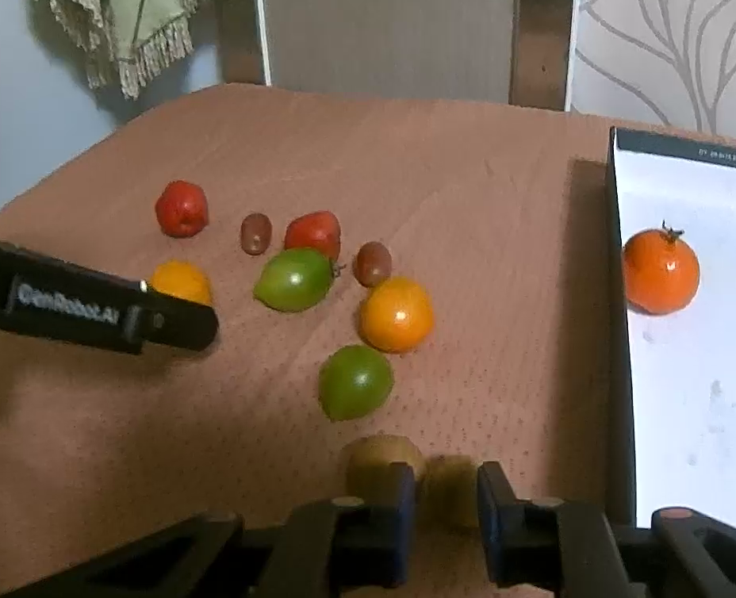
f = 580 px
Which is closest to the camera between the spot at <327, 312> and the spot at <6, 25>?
spot at <327, 312>

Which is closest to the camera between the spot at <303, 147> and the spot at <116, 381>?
spot at <116, 381>

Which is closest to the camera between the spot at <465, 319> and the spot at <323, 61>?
spot at <465, 319>

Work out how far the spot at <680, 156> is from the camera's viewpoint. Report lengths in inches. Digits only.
13.4

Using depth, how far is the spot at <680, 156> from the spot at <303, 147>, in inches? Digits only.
11.0

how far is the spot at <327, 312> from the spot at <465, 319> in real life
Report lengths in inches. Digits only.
2.6

